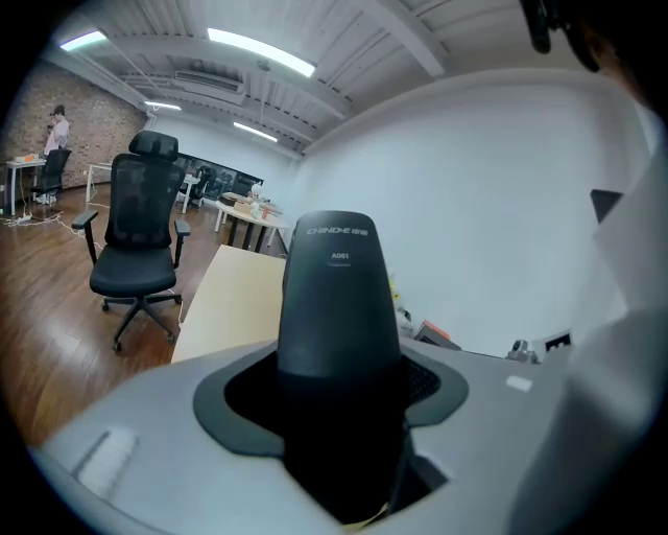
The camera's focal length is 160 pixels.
**Camera-to-black desk telephone at (336, 304) range? [inches] Roughly is fine.**
3

**What depth does the camera see pixel (203, 210) at? [inches] Roughly is fine.**
132

**How distant is the black desk telephone at (336, 304) from pixel (467, 193)? [inches] Roughly is fine.**
42

**Which sits in front relative to the camera, pixel (284, 243) or pixel (337, 164)?**
pixel (337, 164)

**How far away from the viewer does pixel (402, 256) sit? [inches] Roughly is fine.**
39

**What's the depth of pixel (333, 283) in this frame? [inches] Roughly is fine.**
3

**Pixel (467, 193) is how far from the camera? [inches] Roughly is fine.**
27

